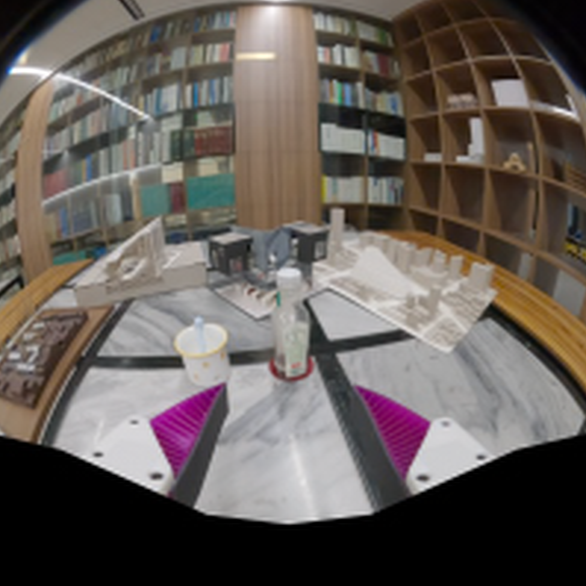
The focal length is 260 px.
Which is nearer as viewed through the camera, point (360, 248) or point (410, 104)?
point (360, 248)

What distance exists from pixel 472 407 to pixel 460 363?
137mm

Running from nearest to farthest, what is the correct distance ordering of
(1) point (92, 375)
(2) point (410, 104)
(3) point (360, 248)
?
(1) point (92, 375), (3) point (360, 248), (2) point (410, 104)

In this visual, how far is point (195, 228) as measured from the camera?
2.316 m

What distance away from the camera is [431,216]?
2.517 meters

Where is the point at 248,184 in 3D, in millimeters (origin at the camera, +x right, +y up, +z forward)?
(-379, 942, 2067)

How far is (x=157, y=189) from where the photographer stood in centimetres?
192.8

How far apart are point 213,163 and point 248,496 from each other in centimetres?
247.6

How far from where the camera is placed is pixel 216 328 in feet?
1.583

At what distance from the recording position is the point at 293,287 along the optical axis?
0.394 m

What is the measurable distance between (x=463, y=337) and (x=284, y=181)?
77.61 inches

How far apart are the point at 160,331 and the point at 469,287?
3.470 ft

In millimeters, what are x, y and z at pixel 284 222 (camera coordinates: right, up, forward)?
(-78, 637, 2265)

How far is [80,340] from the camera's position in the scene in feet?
1.709

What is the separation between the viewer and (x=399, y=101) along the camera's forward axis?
193.0cm

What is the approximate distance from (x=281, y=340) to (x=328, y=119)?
2676 mm

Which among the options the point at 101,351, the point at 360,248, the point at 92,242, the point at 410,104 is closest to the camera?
the point at 101,351

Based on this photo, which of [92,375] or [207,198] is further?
[207,198]

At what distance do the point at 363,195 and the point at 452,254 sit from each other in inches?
42.75

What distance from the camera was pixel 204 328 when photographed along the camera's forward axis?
485 millimetres

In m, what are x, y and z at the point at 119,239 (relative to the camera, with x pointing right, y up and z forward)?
(-1.724, 0.525, 2.093)

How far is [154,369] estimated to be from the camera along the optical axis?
0.483m

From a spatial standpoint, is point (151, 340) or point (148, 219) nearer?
point (151, 340)
